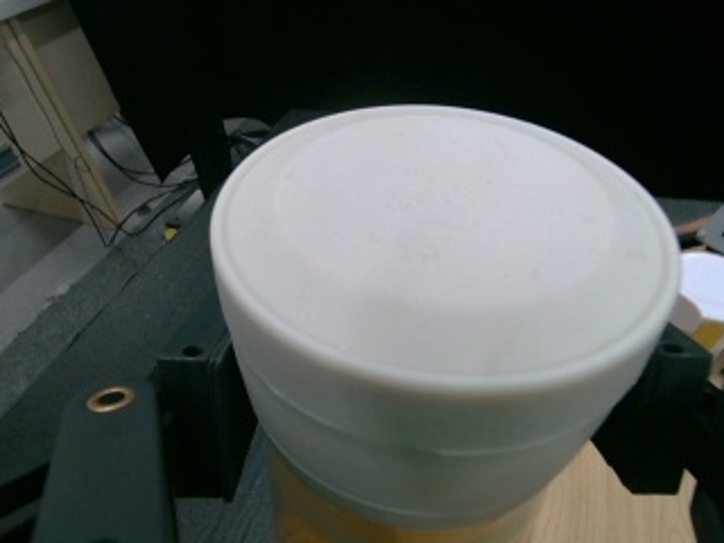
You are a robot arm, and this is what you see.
<question>From the viewpoint of this shot, is the surface at (84, 114) under 3 meters away?</question>
<answer>Yep.</answer>
<question>If I'm looking through this camera, how far away is the surface at (304, 435)? Answer in a sentence.</question>
<answer>The camera is 0.066 meters from the surface at (304, 435).</answer>
<question>Compare the surface at (589, 417) with the surface at (240, 426): which one is closer to the camera? Answer in a sentence.</question>
<answer>The nearer one is the surface at (589, 417).</answer>
